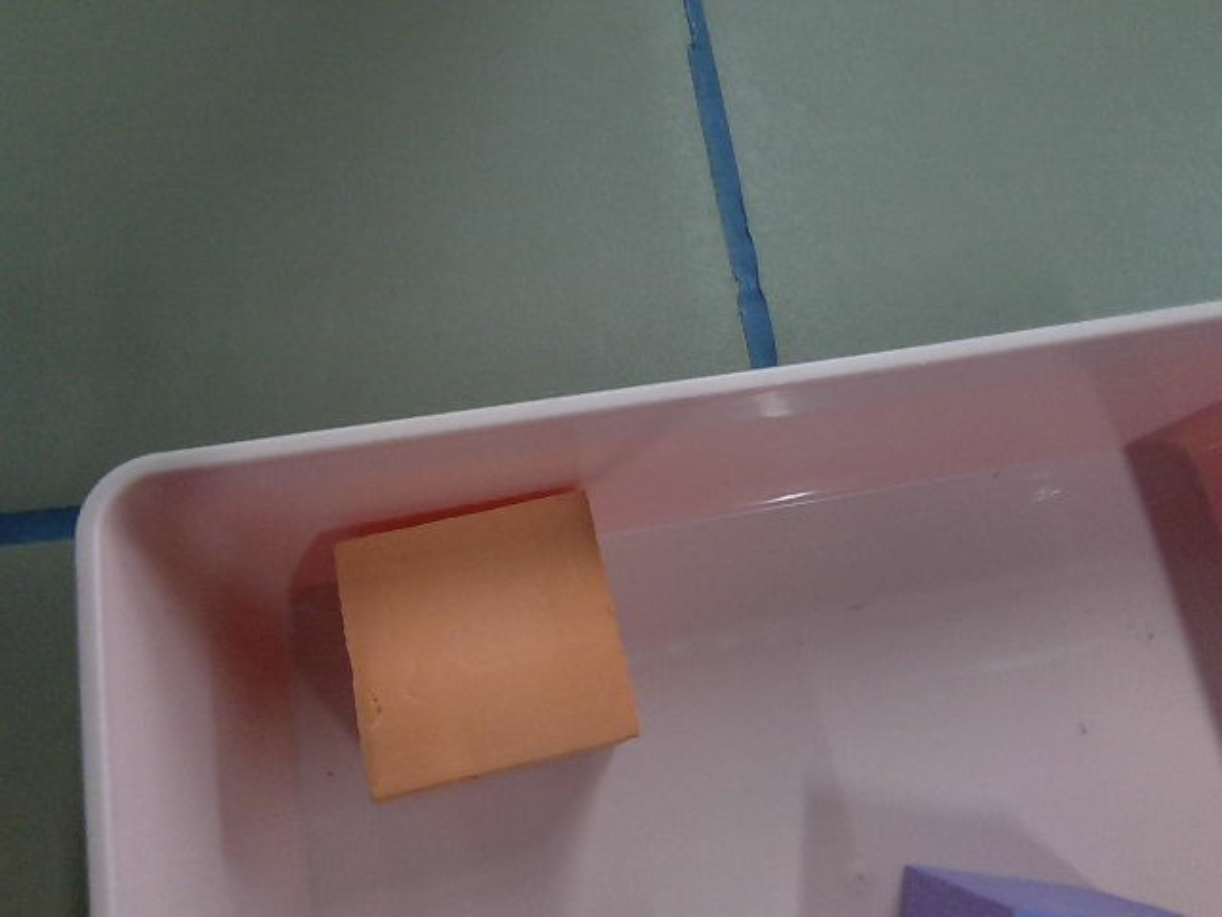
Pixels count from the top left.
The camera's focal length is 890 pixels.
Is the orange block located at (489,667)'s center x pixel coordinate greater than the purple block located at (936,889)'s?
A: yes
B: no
B: no
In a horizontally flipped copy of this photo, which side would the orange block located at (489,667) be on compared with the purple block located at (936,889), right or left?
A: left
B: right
B: right
